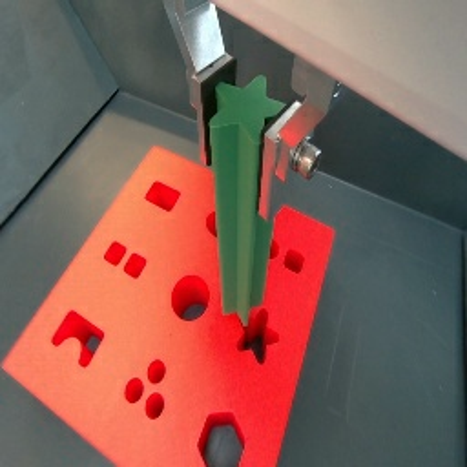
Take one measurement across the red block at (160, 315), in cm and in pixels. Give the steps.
Actual size ≈ 22.8 cm
Endpoints: (66, 271), (296, 380)
Apparent size = √((296 − 66)² + (380 − 271)²) = 255 px
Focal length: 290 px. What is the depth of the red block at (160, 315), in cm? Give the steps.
Depth = focal length × actual size ÷ apparent size = 290 × 22.8 ÷ 255 = 25.9 cm
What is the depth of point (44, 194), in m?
0.38
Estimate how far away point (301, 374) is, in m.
0.28
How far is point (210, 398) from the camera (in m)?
0.23
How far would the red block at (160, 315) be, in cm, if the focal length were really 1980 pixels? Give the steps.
Depth = focal length × actual size ÷ apparent size = 1980 × 22.8 ÷ 255 = 177.0 cm
